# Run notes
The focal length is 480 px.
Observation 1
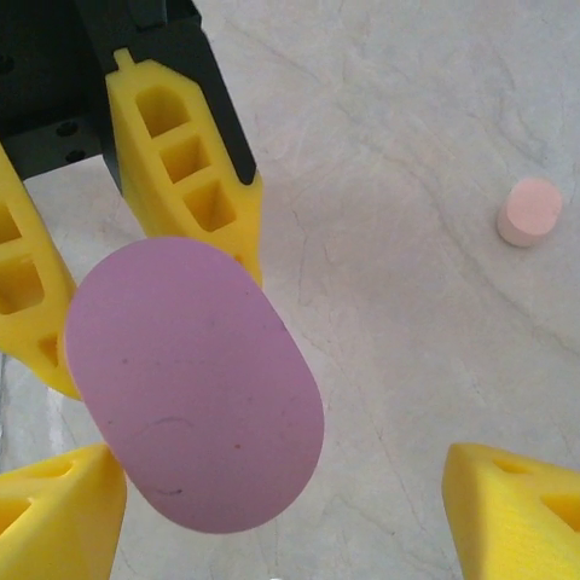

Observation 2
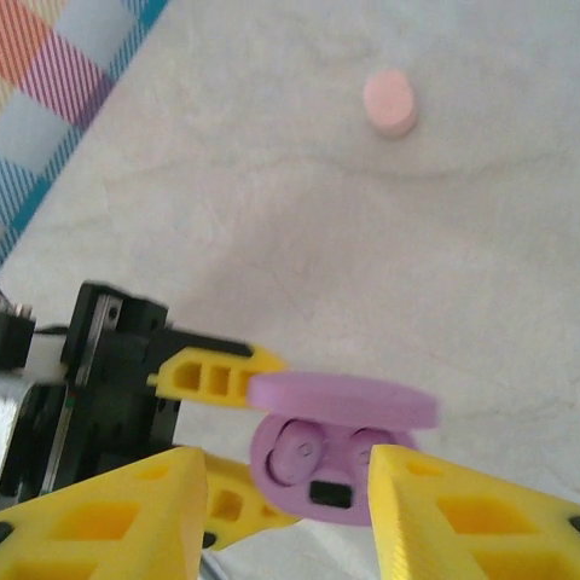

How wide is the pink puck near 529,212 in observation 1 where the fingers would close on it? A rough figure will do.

The estimated width of the pink puck near 529,212 in observation 1 is 4 cm.

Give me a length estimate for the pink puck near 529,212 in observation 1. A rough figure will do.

Physically, the pink puck near 529,212 in observation 1 is about 6 cm in length.

